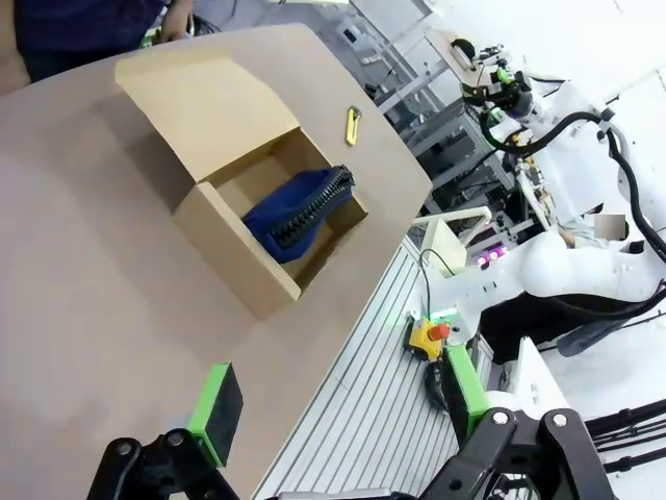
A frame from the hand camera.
Q1. I need to know: is the point at (344, 231) over 1300 millimeters from the camera? Return JSON.
A1. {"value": false}

Q2. The point at (254, 392) is how far from the camera in mm? Return JSON.
A2. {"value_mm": 449}

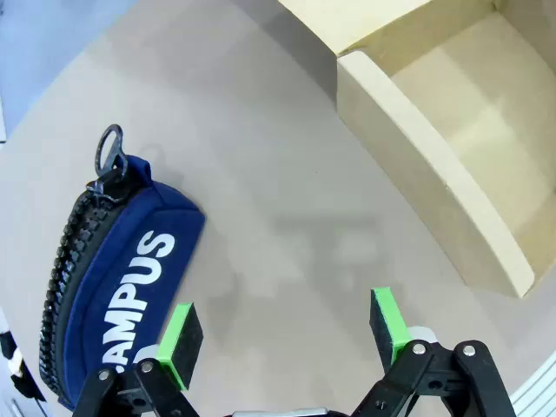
Q3. I need to know: is the point at (33, 96) over 700 millimeters from the camera? Return JSON.
A3. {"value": false}

Q4. The point at (448, 172) is how far from the camera in mm? Return JSON.
A4. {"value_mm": 155}

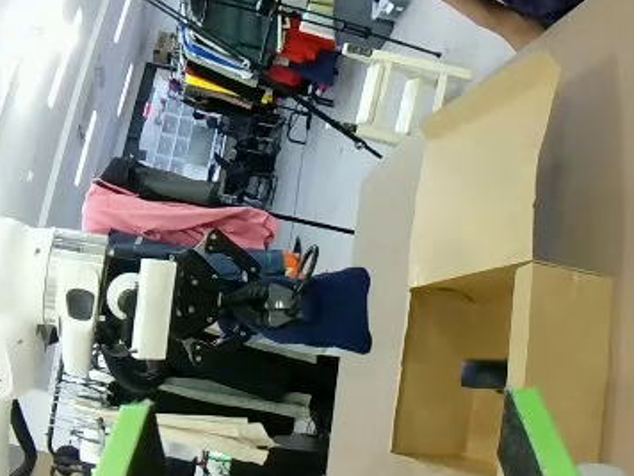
Q5. I need to know: is the point at (376, 13) over 2700 millimeters from the camera? Return JSON.
A5. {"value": true}

Q6. The point at (417, 102) is how far from the camera in mm? Return JSON.
A6. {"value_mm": 3127}

